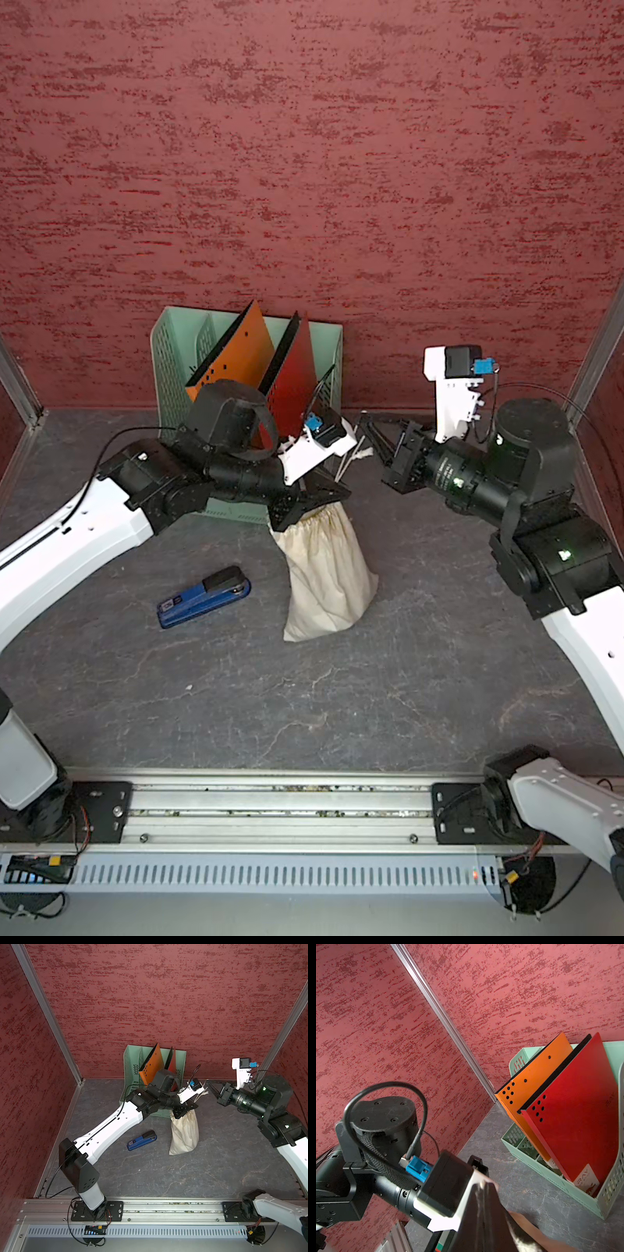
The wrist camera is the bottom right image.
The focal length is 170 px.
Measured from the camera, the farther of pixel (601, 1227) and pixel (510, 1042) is pixel (510, 1042).
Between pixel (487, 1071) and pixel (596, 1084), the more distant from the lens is pixel (487, 1071).
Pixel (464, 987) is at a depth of 0.633 metres.
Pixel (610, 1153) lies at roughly 0.416 metres from the camera.
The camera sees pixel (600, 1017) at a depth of 0.410 metres.
